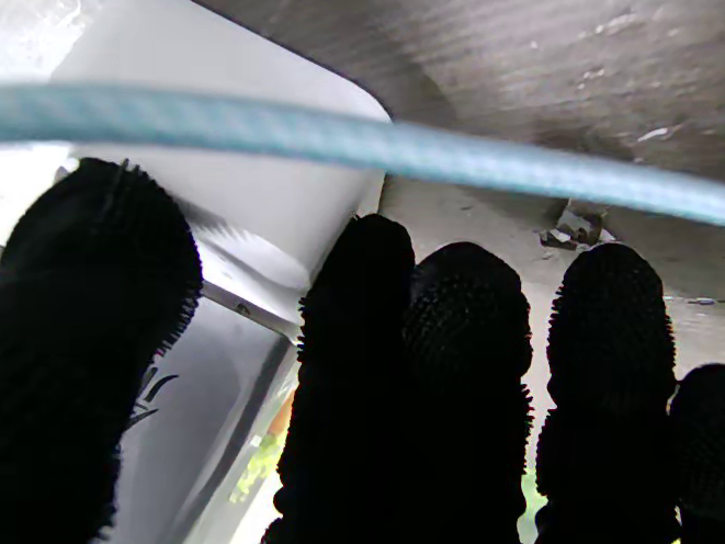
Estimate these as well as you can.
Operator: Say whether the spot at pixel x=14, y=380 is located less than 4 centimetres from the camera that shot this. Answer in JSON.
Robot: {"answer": false}
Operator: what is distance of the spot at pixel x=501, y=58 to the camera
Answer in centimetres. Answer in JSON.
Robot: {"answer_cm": 7.1}
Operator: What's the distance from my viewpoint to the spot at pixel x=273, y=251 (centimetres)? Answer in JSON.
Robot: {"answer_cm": 9.0}
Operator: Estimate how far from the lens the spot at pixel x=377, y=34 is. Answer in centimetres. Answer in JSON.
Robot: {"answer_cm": 7.9}
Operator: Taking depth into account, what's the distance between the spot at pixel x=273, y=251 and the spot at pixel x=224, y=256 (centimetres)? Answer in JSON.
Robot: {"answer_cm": 1.2}
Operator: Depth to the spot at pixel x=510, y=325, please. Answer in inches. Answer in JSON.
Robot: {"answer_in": 3.2}
